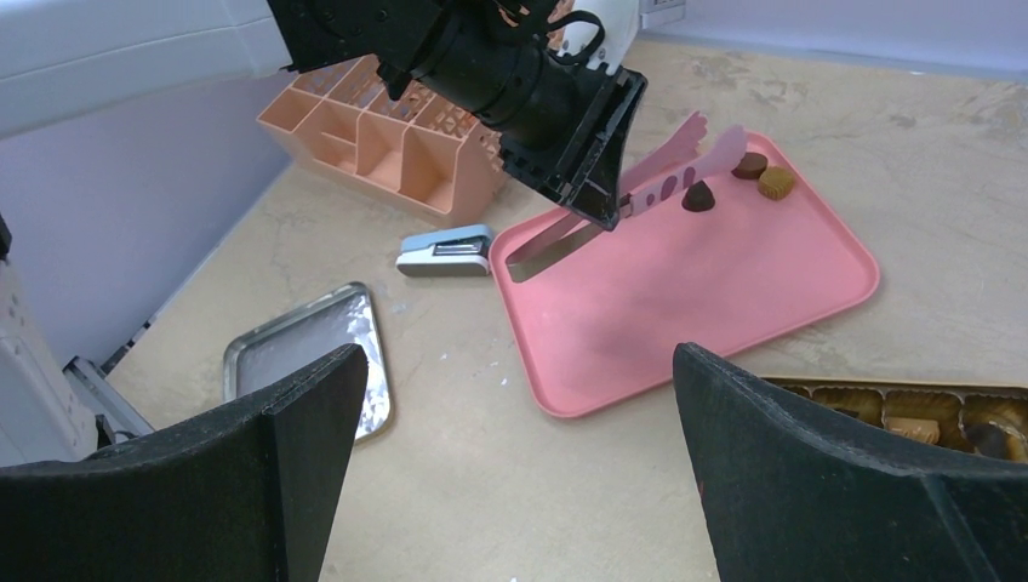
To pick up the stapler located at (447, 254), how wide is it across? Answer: Around 1.9 inches, I'd say.
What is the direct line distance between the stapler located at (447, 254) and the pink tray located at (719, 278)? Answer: It comes to 10.5 inches.
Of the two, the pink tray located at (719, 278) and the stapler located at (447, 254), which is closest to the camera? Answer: The pink tray sits closer.
